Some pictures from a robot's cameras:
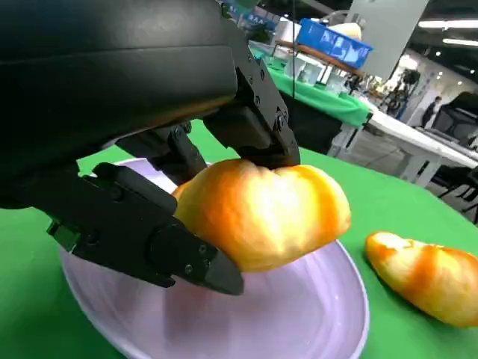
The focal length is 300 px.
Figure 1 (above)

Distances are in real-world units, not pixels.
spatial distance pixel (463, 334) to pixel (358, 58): 88 cm.
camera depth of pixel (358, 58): 92 cm.
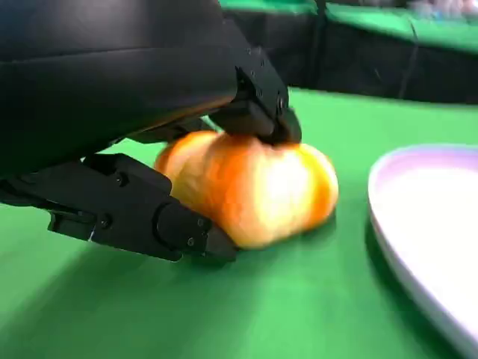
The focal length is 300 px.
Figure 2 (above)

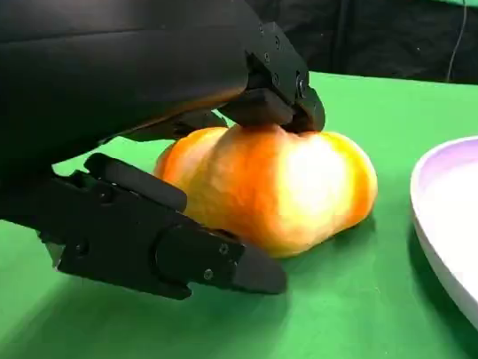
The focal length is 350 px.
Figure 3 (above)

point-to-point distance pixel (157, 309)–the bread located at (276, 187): 7 cm.
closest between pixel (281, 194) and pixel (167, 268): Pixel (167, 268).
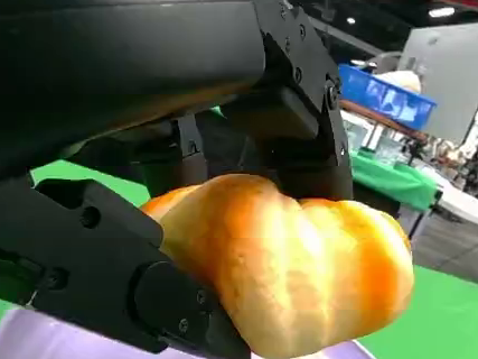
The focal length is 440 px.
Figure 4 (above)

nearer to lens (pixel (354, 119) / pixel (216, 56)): Pixel (216, 56).
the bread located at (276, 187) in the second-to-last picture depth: 12 cm.
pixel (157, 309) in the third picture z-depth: 13 cm.
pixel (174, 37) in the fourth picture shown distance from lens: 7 cm.
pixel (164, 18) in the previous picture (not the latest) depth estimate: 7 cm.
